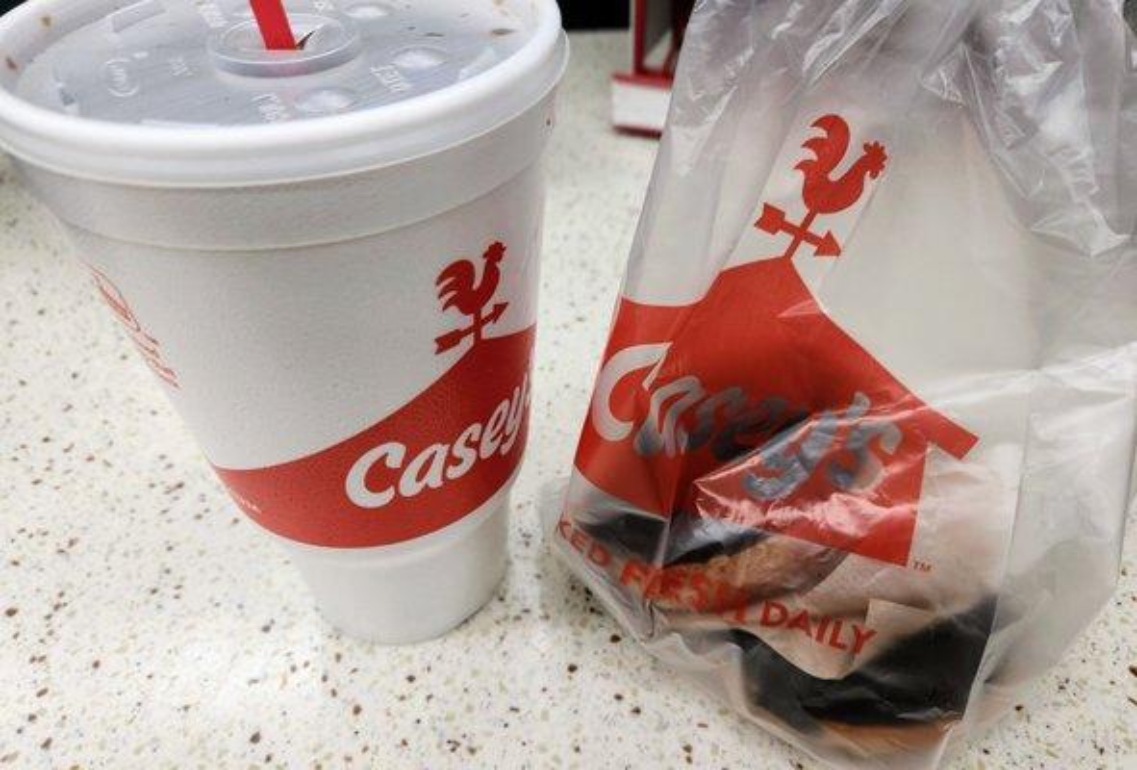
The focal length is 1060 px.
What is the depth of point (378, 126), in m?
0.180
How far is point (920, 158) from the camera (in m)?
0.232
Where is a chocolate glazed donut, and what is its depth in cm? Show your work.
Position in the image: (782, 686)
Opposite edges: (601, 516), (962, 713)
Size in pixels = √((962 - 601)² + (713 - 516)²) = 411 px
True size ≈ 9.5 cm
Distance = focal length × true size / size in pixels = 1060 × 9.5 / 411 = 24.5 cm
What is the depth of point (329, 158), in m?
0.180
